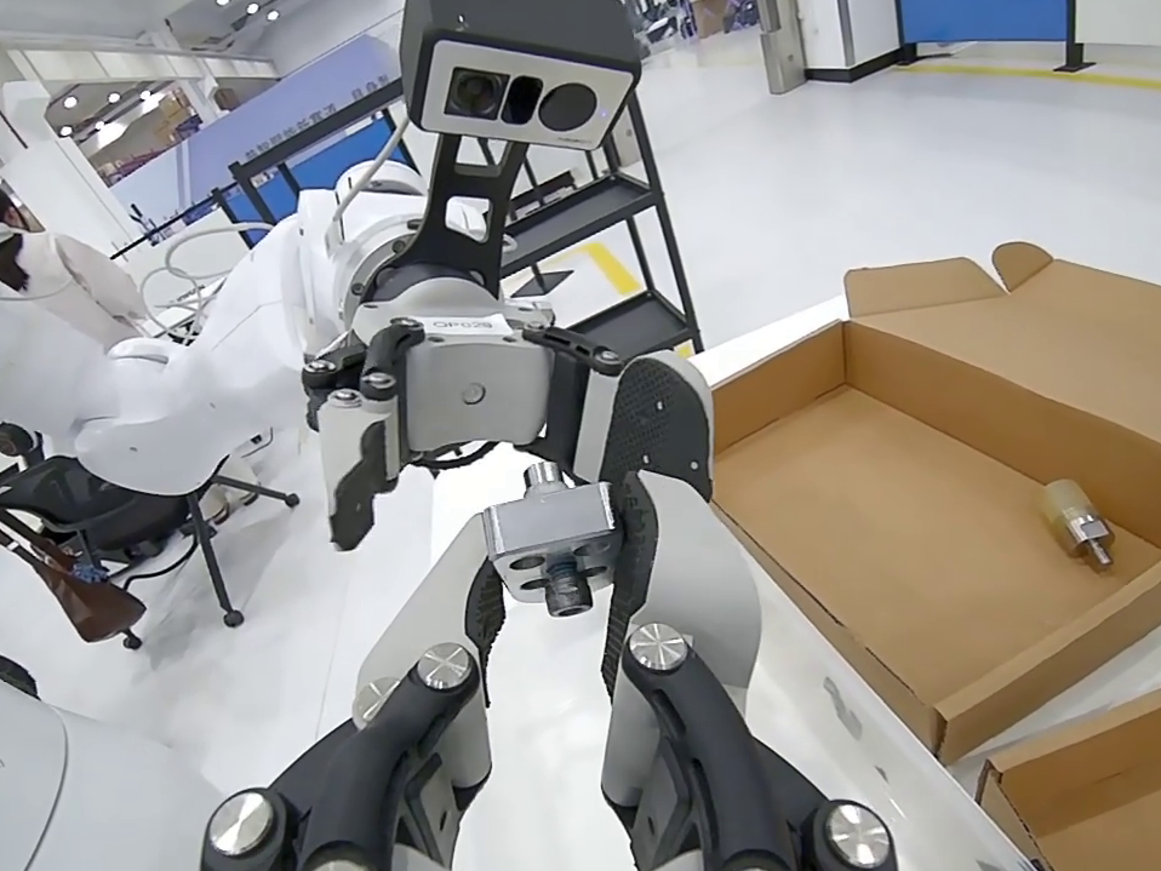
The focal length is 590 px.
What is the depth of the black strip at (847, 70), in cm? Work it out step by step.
Actual span ≈ 56.4 cm
Endpoints: (810, 79), (905, 58)
Span in the image = √((905 − 810)² + (79 − 58)²) = 97 px
Distance from the camera = focal length × actual span ÷ span in the image = 590 × 56.4 ÷ 97 = 343.1 cm
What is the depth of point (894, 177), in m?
2.365
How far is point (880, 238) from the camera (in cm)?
207.5
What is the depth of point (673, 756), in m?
0.081
